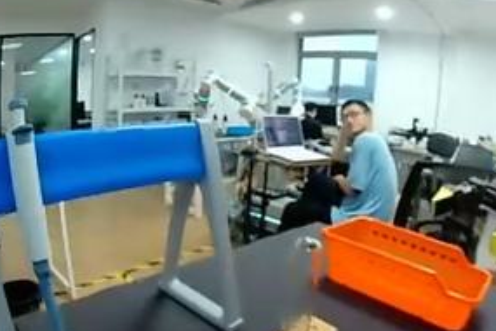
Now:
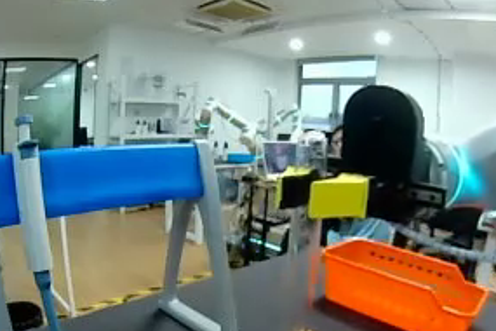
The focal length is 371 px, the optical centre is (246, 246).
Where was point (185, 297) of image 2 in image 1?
[186, 277]
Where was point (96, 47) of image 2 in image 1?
[93, 22]
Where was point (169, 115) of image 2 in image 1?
[168, 88]
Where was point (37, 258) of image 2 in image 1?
[34, 248]
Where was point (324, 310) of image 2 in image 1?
[328, 291]
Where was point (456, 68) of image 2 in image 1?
[459, 46]
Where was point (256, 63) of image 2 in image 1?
[256, 36]
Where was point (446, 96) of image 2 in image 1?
[448, 73]
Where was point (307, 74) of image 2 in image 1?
[307, 47]
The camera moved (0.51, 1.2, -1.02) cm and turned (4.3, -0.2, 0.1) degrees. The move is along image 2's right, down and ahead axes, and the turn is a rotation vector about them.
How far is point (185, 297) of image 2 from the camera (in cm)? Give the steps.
In image 1: (186, 277)
Lens distortion: small
Without the rotation = (186, 277) rotated by (-4.3, 0.2, -0.1) degrees = (187, 305)
Shift in y = 305 − 297 = 8 px, too small to triangulate
Estimated depth ≈ 64.0 cm
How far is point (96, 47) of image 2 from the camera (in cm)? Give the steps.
In image 1: (93, 22)
Lens distortion: too large to triangulate
Estimated depth ≈ 442.7 cm
